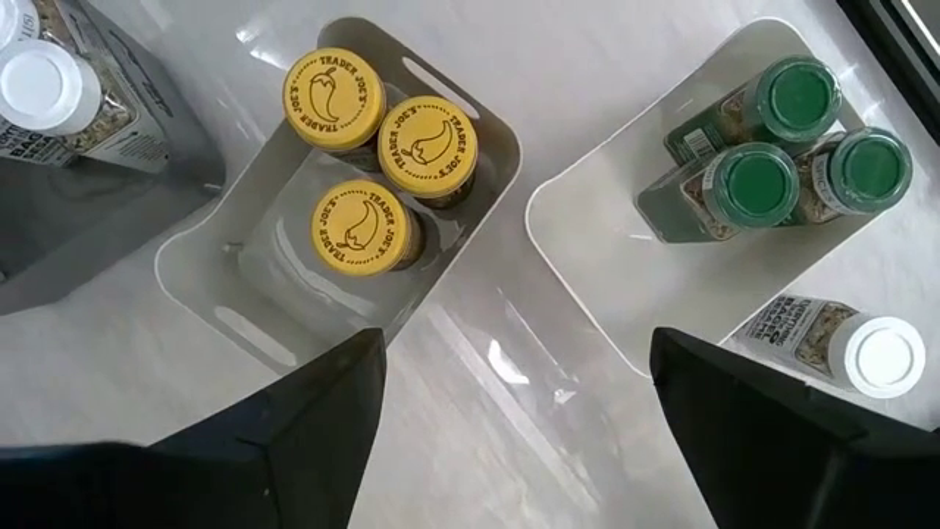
Does the white-lidded spice jar seen at (859, 350) sit sideways between the yellow lid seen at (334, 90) and the image's left edge?
no
If you nudge a selection box from the yellow lid to the white-lidded spice jar seen at (859, 350) on this image using arrow keys, do you press right or left?
right
